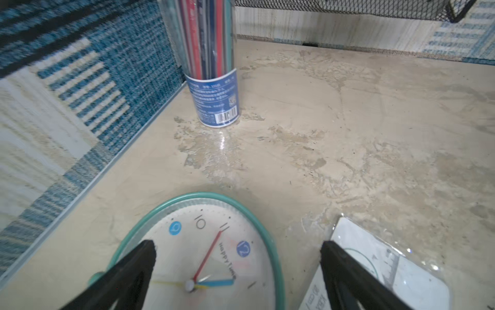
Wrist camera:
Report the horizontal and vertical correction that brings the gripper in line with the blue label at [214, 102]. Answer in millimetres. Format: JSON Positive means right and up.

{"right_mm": -37, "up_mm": 40}

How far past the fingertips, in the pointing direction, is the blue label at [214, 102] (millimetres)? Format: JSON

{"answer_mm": 165}

